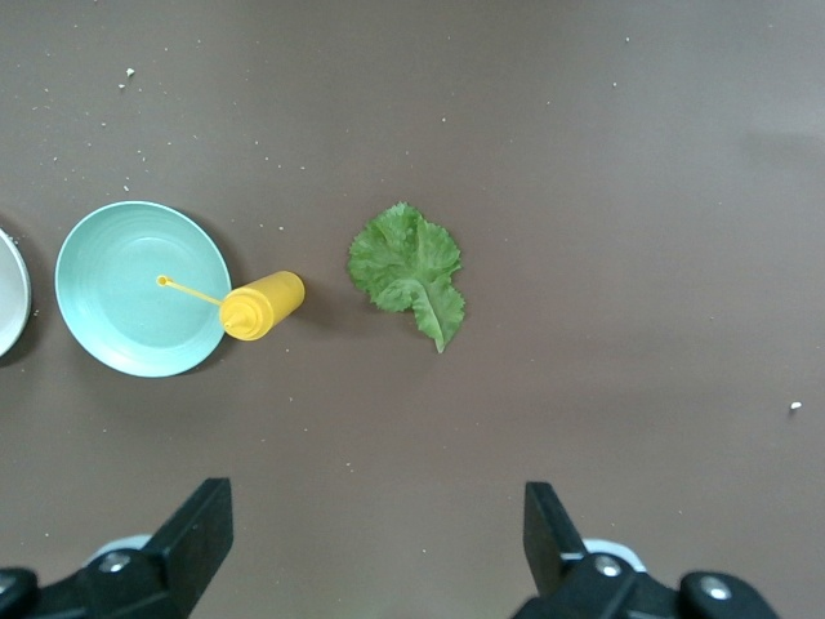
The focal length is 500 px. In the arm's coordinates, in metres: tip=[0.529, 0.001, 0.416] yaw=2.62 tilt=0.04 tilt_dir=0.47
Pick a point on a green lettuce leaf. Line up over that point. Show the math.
Green lettuce leaf: at (405, 258)
Spot straight below the gripper: (411, 310)
Error right in the image: about -0.006 m
Error up in the image: about 0.058 m
Image right, in the arm's axes = (cos(yaw), sin(yaw)) = (cos(2.62), sin(2.62)) = (-0.867, 0.498)
Image up, in the arm's axes = (-sin(yaw), cos(yaw)) = (-0.498, -0.867)
Move = error right * image right + error up * image up = -0.006 * (-0.867, 0.498) + 0.058 * (-0.498, -0.867) = (-0.024, -0.053) m
Target = tip + move = (0.529, 0.001) + (-0.024, -0.053) = (0.505, -0.052) m
Distance to move = sqrt((-0.024)^2 + (-0.053)^2) = 0.058 m
Lined up to begin with (within 0.02 m)? 0.058 >= 0.02, so no
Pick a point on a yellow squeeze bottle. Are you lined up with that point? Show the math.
Yellow squeeze bottle: at (255, 306)
Spot straight below the gripper: (411, 310)
Error right in the image: about -0.130 m
Error up in the image: about 0.026 m
Image right, in the arm's axes = (cos(yaw), sin(yaw)) = (cos(2.62), sin(2.62)) = (-0.867, 0.498)
Image up, in the arm's axes = (-sin(yaw), cos(yaw)) = (-0.498, -0.867)
Move = error right * image right + error up * image up = -0.130 * (-0.867, 0.498) + 0.026 * (-0.498, -0.867) = (0.100, -0.087) m
Target = tip + move = (0.529, 0.001) + (0.100, -0.087) = (0.629, -0.086) m
Distance to move = sqrt(0.100^2 + (-0.087)^2) = 0.133 m
Lined up (within 0.02 m)? 0.133 >= 0.02, so no
